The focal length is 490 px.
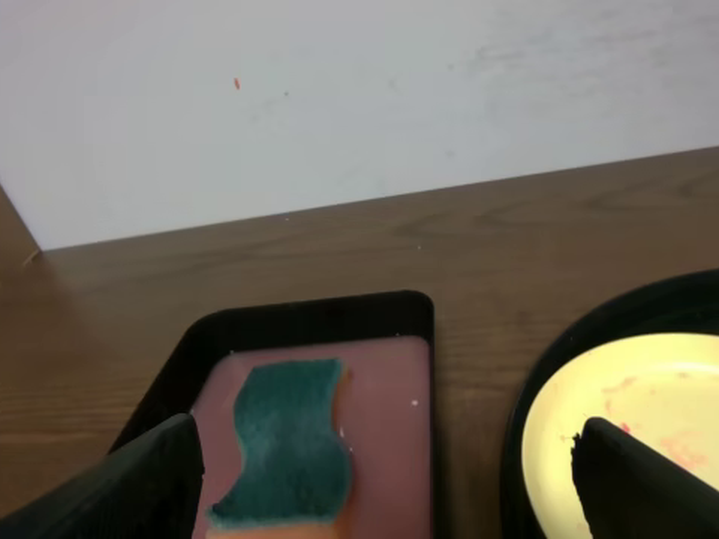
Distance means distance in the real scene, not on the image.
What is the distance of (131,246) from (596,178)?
58.2 centimetres

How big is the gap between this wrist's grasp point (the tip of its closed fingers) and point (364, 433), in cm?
21.7

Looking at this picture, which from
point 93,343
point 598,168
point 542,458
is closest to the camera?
point 542,458

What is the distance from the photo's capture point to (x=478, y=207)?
53.8 centimetres

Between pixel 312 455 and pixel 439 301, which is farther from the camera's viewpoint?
pixel 439 301

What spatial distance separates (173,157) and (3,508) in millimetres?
409

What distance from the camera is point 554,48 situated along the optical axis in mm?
505

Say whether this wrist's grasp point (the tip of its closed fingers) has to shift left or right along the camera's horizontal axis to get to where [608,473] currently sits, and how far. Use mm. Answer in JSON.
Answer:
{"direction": "right", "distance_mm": 37}

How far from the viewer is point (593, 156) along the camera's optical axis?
1.844ft

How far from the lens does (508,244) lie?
458 millimetres

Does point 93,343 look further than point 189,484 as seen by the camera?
Yes

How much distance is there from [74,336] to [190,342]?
19.3cm

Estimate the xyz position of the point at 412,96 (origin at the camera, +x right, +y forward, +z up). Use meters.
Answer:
(0.060, 0.544, 0.195)

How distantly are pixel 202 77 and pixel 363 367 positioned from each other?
0.394m

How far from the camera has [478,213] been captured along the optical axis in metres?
0.524

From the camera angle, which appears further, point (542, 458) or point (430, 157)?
point (430, 157)

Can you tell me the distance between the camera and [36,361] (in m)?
0.462

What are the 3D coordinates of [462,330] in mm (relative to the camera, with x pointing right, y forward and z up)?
(79, 370, -46)

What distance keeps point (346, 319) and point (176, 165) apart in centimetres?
36.6

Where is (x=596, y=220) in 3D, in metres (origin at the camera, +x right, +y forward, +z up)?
(0.232, 0.460, 0.048)

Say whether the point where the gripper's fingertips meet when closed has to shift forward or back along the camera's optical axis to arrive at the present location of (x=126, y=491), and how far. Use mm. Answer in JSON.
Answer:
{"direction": "back", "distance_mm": 24}

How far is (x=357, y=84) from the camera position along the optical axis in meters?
0.543

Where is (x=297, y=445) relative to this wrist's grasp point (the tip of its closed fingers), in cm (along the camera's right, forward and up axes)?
(-3.9, 17.7, -6.4)

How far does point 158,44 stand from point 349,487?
508 mm

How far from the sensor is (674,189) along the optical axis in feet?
1.568

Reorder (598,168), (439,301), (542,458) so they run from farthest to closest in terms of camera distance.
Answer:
1. (598,168)
2. (439,301)
3. (542,458)

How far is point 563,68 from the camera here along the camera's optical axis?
1.686 ft
